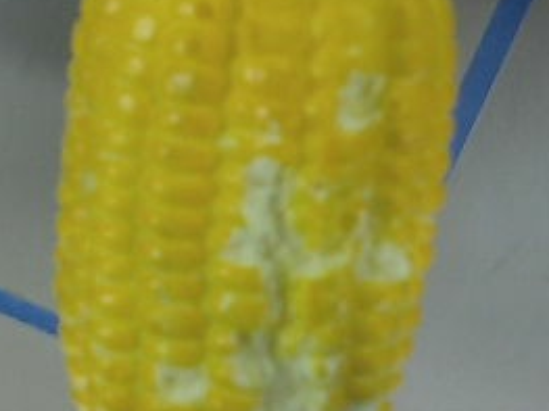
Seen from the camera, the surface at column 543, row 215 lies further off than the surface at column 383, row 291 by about 236 millimeters.
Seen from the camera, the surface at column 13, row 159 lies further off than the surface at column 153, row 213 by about 246 millimeters.
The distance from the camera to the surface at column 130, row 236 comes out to 119 millimeters.
